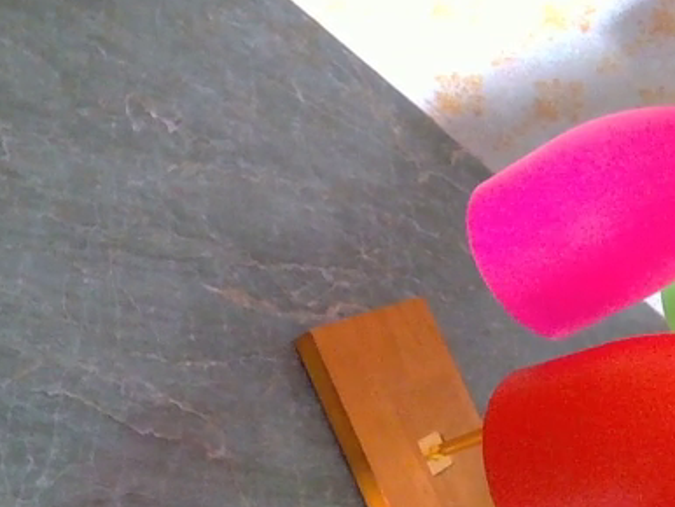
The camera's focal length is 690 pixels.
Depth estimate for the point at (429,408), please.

46.7 cm

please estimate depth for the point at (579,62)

62.3 cm

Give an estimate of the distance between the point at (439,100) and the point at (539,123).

10.0 cm

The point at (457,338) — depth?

55.5 cm

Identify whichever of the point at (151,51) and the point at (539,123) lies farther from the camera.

the point at (539,123)

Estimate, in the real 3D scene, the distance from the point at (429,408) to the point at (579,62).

35.5 cm

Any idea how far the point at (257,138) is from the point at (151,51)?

9.2 cm

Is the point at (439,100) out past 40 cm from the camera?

yes

